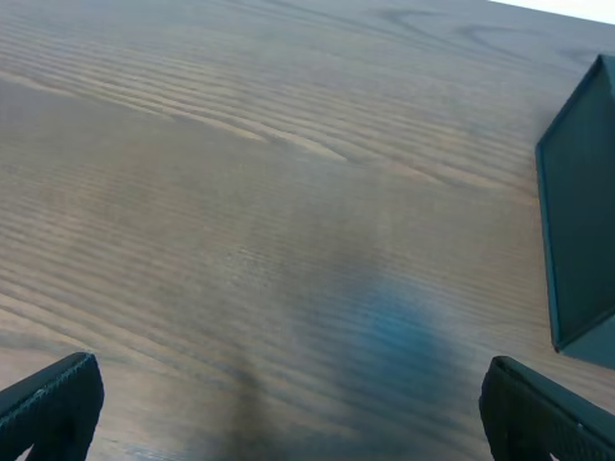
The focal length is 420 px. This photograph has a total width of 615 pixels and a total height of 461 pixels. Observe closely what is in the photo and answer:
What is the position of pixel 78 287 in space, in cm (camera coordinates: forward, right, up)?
(22.4, -12.7, -3.2)

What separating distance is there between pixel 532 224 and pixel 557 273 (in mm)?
46

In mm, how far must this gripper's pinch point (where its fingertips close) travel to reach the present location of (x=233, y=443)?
115

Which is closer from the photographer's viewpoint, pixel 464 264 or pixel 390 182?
pixel 464 264

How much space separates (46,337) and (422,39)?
0.43 m

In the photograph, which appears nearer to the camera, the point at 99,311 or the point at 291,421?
the point at 291,421

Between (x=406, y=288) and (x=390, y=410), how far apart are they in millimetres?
72

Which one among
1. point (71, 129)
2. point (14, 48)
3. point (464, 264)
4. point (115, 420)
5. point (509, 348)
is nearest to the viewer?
point (115, 420)

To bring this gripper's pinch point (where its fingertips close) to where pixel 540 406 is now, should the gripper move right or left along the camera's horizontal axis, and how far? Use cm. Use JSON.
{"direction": "right", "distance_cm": 4.7}

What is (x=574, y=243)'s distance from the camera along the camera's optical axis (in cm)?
24.8

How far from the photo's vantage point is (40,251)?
234mm

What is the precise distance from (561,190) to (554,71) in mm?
212

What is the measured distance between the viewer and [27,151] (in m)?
0.28

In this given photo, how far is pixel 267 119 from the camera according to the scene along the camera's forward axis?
329mm

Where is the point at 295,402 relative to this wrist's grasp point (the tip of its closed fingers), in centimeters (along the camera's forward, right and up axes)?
(10.6, -0.1, -5.0)

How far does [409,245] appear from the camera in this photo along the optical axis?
0.883 ft

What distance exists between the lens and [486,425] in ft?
0.31

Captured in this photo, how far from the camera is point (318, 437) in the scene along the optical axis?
0.19 meters

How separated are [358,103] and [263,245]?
171 mm

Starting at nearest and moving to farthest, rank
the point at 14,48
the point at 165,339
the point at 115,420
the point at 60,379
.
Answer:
the point at 60,379 → the point at 115,420 → the point at 165,339 → the point at 14,48

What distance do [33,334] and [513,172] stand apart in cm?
33.4

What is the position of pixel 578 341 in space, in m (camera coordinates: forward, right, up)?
(0.221, 0.141, -0.058)

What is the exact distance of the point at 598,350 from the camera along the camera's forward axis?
0.22 m

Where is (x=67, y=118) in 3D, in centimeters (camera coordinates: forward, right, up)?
(30.5, -18.2, 8.5)

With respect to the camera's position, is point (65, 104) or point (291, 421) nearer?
point (291, 421)

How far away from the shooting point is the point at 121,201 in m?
0.26

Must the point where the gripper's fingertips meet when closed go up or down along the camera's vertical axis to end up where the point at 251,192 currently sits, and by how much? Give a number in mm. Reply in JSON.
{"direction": "up", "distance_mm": 59}
